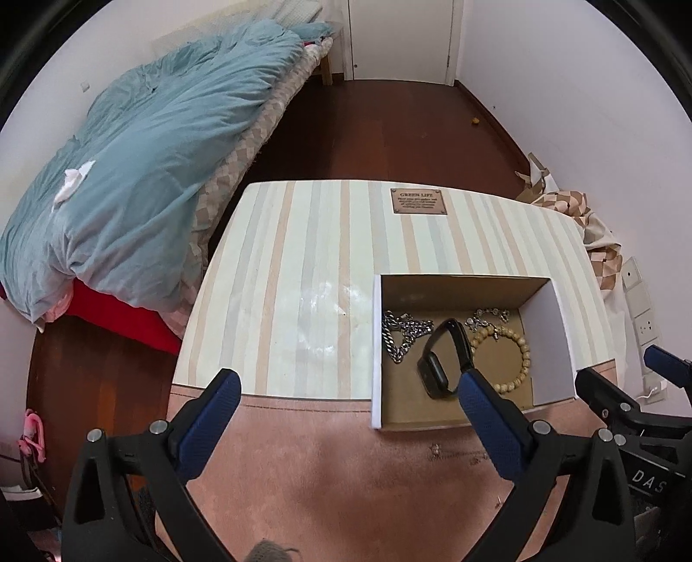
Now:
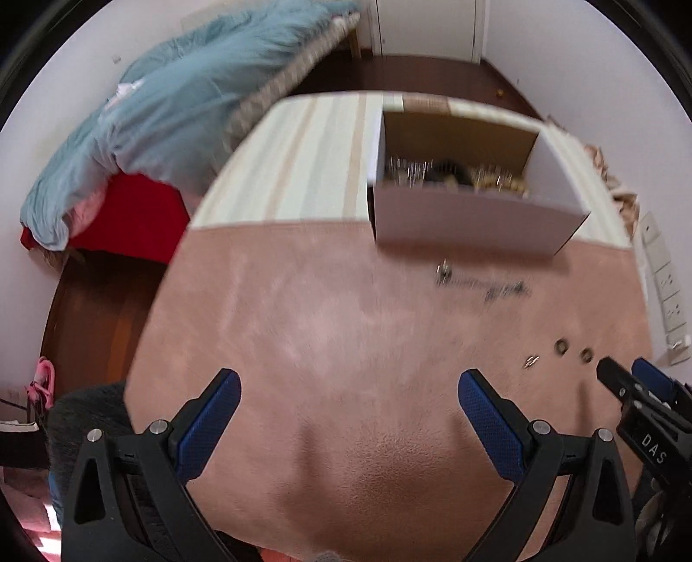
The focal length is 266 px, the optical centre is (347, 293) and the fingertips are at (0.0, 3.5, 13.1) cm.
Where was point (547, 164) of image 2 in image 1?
[549, 319]
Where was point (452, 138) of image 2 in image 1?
[454, 293]
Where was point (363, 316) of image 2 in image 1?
[365, 495]
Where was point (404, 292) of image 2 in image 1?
[400, 472]
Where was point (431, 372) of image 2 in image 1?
[422, 529]
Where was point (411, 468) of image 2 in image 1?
out of view
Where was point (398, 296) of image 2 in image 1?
[395, 476]
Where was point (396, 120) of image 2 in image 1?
[396, 287]
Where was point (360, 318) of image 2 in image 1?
[363, 500]
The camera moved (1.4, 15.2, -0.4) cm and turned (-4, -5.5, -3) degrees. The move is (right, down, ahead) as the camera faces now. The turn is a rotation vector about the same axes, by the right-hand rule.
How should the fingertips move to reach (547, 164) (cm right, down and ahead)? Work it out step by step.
Same point in image 1: (549, 319)
Lens distortion: too large to triangulate
Depth: about 18.5 cm
Right of the camera: about 19.9 cm
Down from the camera: about -12.8 cm
From the fingertips = (right, down, depth) - fingertips = (19.9, -12.8, 18.5) - (0.0, 3.5, 13.1) = (19.9, -16.3, 5.4) cm
Would closing now pinch that exact spot? no
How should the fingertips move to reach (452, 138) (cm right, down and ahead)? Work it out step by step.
Same point in image 1: (454, 293)
Lens distortion: too large to triangulate
Depth: about 22.8 cm
Right of the camera: about 11.0 cm
Down from the camera: about -16.2 cm
From the fingertips = (right, down, depth) - fingertips = (11.0, -16.2, 22.8) - (0.0, 3.5, 13.1) = (11.0, -19.7, 9.7) cm
Would closing now pinch that exact spot? no
